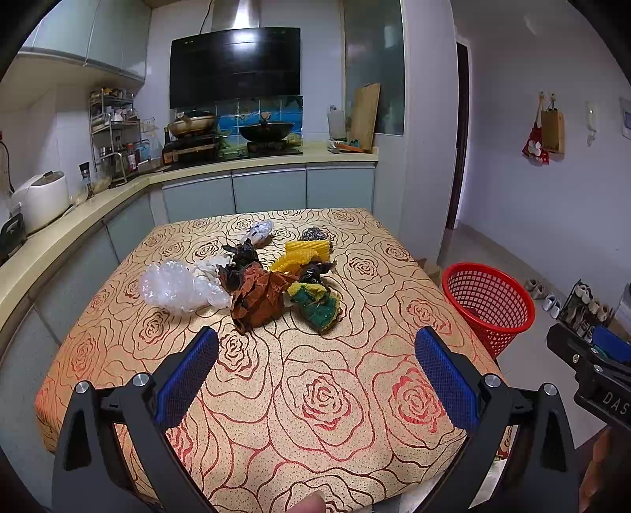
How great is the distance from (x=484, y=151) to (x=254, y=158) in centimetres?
210.2

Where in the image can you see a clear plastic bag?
[177, 288]

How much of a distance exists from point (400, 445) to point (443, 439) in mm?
46

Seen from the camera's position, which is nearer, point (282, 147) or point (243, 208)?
point (243, 208)

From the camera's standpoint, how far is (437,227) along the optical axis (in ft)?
3.894

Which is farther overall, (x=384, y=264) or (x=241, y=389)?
(x=384, y=264)

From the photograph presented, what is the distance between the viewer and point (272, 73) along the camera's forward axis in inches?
46.44

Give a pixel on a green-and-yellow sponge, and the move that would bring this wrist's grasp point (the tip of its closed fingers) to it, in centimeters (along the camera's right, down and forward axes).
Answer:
(318, 304), offset (0.4, 1.8, 17.1)

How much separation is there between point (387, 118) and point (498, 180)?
1476 mm

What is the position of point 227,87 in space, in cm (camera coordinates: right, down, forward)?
(-55.0, -109.4, 116.0)

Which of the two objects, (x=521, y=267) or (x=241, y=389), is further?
(x=521, y=267)

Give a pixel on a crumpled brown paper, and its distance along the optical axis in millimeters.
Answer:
(258, 300), 289 millimeters

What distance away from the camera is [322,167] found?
1.155m

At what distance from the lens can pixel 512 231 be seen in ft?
5.413

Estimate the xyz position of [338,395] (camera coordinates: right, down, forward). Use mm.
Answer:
(24, 137, 223)

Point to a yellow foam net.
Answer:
(303, 253)

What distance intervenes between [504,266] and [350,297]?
206.7cm

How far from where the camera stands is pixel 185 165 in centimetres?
107.0

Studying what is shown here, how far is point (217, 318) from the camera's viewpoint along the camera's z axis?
32.1 centimetres

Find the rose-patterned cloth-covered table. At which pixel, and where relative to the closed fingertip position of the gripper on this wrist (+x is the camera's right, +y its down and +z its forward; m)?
(323, 399), offset (0.009, 0.105, 0.090)

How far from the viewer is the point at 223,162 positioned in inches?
40.97

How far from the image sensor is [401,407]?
205 mm
